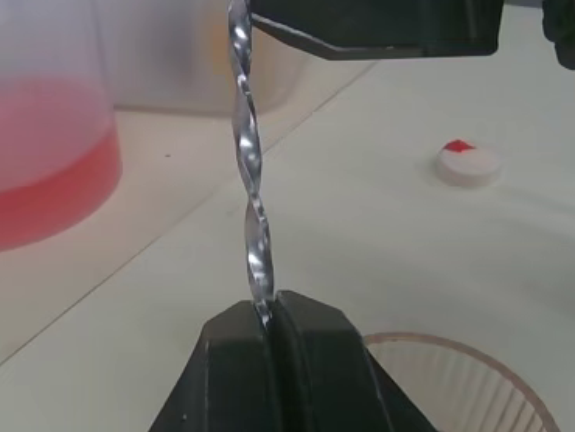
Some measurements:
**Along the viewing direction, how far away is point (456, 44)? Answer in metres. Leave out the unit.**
0.170

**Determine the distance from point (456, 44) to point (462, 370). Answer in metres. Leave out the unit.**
0.095

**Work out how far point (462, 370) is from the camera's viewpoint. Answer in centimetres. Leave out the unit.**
19.2

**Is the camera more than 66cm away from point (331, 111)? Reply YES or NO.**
NO.

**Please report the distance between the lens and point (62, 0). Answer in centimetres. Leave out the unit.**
32.3

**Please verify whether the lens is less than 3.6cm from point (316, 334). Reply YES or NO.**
NO.

